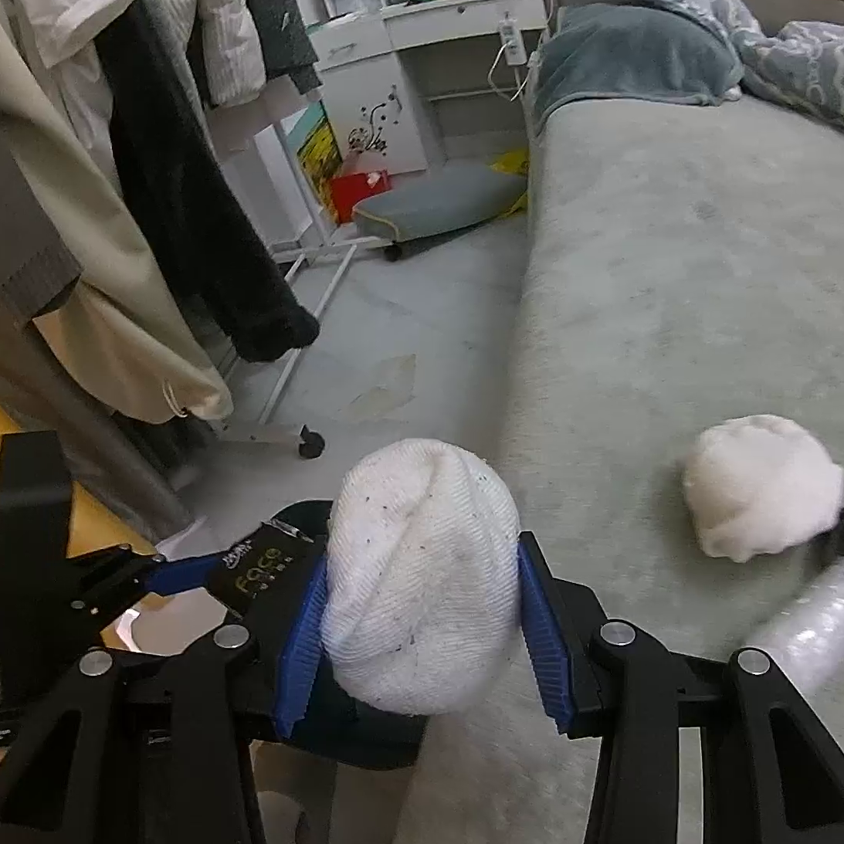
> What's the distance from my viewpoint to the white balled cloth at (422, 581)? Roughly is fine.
9 centimeters
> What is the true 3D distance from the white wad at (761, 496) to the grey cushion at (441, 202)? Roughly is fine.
120 centimeters
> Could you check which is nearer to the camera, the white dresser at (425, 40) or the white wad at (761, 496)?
the white wad
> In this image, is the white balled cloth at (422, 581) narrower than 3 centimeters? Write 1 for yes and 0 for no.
0
